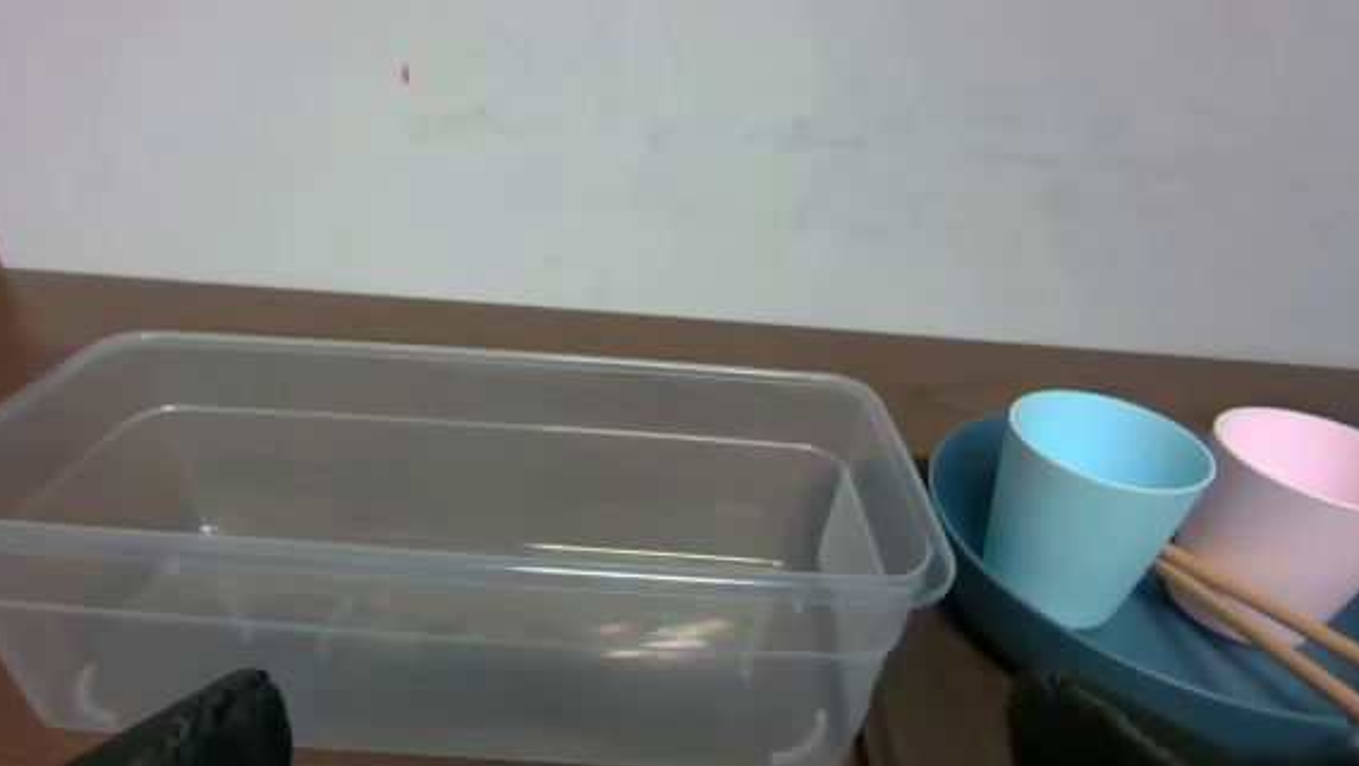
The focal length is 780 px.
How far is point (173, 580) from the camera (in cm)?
22.2
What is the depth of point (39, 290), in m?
0.599
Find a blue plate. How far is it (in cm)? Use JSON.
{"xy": [1286, 726], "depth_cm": 24.7}
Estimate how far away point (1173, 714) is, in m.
0.262
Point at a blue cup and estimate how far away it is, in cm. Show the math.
Pixel: (1094, 489)
Opposite edges: (1003, 446), (1158, 550)
Apparent size = √((1158 − 1003)² + (550 − 446)²) = 187 px
True size ≈ 6.9 cm
Distance from the camera = focal length × true size / apparent size = 780 × 6.9 / 187 = 28.8 cm
